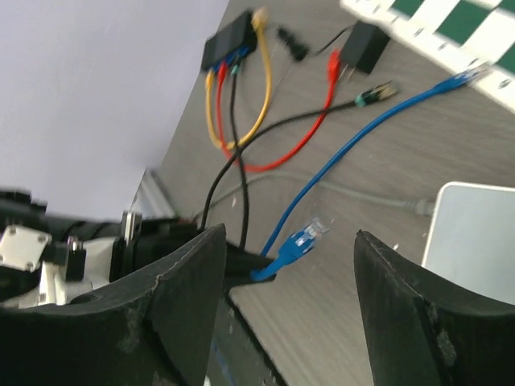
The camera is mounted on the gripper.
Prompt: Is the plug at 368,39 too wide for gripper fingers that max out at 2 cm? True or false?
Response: true

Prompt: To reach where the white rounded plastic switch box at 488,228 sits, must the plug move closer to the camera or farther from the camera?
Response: closer

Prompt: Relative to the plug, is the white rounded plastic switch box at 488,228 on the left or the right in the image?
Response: right

